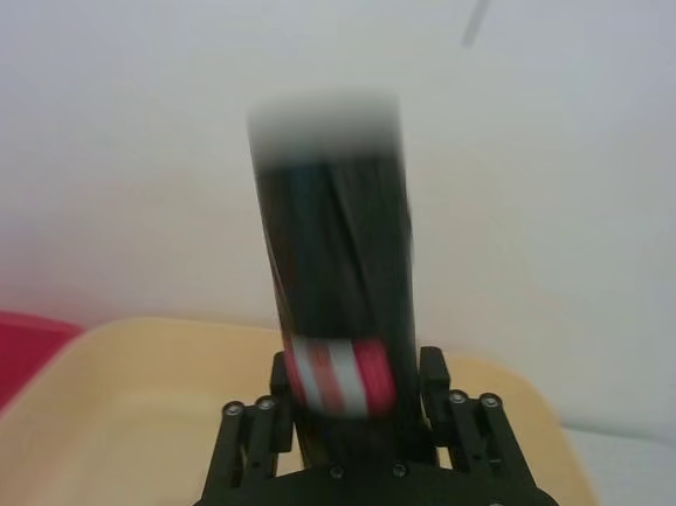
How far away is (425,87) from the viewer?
0.333m

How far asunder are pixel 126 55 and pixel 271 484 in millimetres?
351

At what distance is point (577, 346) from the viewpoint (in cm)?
41.2

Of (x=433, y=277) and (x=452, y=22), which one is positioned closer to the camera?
(x=452, y=22)

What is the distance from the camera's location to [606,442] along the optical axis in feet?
1.317

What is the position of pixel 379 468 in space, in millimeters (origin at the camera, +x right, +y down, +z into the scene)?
(10, 53, 112)

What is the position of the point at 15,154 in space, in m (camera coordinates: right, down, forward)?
(-0.280, -0.085, 0.398)

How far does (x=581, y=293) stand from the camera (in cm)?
38.9

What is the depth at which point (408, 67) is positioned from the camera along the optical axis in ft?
1.077

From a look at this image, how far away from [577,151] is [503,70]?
0.082 metres

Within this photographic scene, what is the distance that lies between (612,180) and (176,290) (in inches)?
15.03

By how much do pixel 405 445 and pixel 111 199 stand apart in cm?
36.1

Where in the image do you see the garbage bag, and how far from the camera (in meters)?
(335, 275), 0.125 meters

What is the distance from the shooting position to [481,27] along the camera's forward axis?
1.000ft

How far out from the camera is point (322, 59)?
0.334 m

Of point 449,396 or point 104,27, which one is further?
point 104,27

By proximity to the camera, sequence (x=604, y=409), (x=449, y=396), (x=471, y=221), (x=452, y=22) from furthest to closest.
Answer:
(x=604, y=409) > (x=471, y=221) > (x=452, y=22) > (x=449, y=396)

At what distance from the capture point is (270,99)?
35.3cm
